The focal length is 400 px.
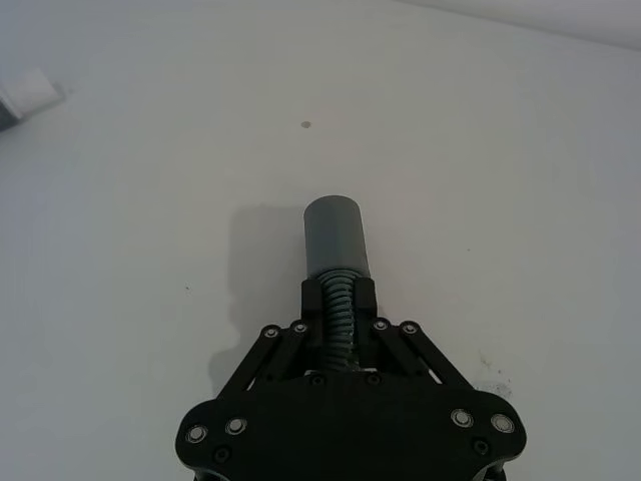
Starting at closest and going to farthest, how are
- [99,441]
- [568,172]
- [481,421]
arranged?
1. [481,421]
2. [99,441]
3. [568,172]

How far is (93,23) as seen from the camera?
1.130ft

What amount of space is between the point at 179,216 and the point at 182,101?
0.343 ft

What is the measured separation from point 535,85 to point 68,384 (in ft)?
1.172

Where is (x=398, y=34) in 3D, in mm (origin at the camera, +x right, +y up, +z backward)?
(65, 171, -325)

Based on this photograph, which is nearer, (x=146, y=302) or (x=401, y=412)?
(x=401, y=412)

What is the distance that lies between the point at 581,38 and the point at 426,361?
340 mm

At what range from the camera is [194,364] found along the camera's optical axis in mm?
200

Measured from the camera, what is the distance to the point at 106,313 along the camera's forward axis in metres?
0.215

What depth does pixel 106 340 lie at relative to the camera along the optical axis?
20.7cm

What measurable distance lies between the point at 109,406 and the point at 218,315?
0.067m

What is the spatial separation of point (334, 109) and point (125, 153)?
149 mm

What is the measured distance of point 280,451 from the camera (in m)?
0.097

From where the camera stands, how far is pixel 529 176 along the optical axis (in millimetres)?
253

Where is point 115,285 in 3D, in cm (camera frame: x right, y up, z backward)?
(-11.6, -2.5, -22.3)

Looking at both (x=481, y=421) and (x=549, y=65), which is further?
(x=549, y=65)

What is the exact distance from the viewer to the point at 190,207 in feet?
0.808

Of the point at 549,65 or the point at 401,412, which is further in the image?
the point at 549,65

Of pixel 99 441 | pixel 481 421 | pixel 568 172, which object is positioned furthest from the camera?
pixel 568 172

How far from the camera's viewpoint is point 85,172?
26.3 cm

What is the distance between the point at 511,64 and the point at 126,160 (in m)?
0.296

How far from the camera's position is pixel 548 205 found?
0.241m

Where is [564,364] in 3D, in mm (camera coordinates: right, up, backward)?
(124, -63, -198)
